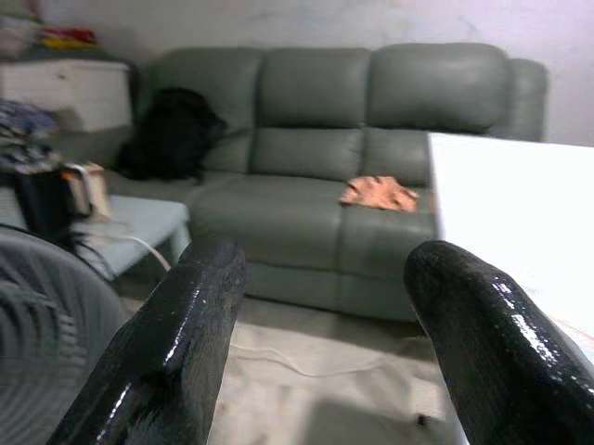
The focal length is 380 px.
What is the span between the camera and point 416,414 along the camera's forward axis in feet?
3.165

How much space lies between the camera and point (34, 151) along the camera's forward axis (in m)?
0.802

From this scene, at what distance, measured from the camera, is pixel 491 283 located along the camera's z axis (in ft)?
0.234

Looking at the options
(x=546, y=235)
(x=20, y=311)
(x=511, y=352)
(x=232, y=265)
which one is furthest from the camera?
(x=546, y=235)

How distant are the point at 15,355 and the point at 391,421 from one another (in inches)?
36.00

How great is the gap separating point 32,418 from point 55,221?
681 millimetres

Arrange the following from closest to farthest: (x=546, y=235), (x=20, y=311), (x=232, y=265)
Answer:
(x=232, y=265), (x=20, y=311), (x=546, y=235)

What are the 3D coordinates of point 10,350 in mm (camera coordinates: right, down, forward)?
(-205, 92, 262)

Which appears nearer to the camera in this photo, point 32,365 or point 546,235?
point 32,365

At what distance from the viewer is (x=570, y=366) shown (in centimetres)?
5.6

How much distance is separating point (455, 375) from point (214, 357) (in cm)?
5.0

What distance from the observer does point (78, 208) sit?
2.828ft

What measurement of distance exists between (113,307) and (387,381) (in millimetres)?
938

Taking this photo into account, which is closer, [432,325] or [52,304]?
[432,325]

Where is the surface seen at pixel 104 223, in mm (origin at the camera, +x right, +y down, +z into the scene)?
(-538, 7, 1023)

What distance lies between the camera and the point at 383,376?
1.079m

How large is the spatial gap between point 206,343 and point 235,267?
0.023 metres

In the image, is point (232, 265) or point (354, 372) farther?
point (354, 372)

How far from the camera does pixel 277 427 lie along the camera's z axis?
0.931 m

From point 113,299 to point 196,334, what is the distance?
29.1cm

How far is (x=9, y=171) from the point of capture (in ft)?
2.540

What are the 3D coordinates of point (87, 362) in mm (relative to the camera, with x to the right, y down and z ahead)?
(-174, 116, 304)

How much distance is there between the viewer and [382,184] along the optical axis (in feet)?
4.200
